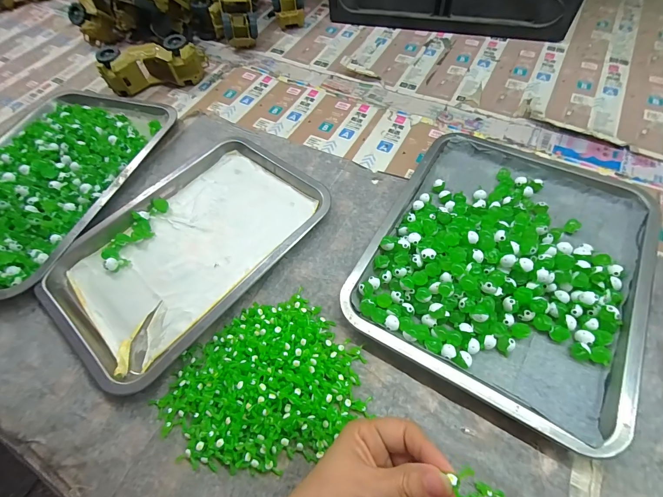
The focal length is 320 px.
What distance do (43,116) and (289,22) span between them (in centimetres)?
45.6

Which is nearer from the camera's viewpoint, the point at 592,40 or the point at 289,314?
the point at 289,314

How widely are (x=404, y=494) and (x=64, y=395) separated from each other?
0.330 m

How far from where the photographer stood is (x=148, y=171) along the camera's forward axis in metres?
0.460

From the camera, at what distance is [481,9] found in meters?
0.564

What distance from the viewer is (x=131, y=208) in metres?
0.404

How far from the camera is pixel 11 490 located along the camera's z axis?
34.00 inches

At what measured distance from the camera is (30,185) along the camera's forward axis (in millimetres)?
424

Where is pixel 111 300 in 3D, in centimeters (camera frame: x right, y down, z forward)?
(-25.0, 5.9, 36.2)

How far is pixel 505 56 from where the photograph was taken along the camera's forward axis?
548 mm

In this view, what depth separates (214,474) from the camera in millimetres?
272

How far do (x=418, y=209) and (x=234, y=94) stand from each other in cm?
38.5

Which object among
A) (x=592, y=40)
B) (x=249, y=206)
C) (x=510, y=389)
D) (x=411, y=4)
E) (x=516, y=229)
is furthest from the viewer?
(x=411, y=4)

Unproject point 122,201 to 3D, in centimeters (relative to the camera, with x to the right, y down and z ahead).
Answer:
(-28.4, -6.4, 43.3)

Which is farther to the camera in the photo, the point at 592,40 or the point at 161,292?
the point at 592,40

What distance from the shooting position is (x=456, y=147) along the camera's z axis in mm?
438

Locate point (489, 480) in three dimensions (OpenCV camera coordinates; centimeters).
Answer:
(12.8, 18.8, 25.9)

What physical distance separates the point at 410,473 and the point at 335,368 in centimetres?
12.2

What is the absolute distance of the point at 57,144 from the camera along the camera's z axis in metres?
0.468

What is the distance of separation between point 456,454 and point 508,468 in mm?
41

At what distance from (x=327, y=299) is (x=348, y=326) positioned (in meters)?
0.038

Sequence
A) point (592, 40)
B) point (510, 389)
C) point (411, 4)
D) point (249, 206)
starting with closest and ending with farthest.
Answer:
point (510, 389) → point (249, 206) → point (592, 40) → point (411, 4)

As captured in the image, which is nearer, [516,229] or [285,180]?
[516,229]
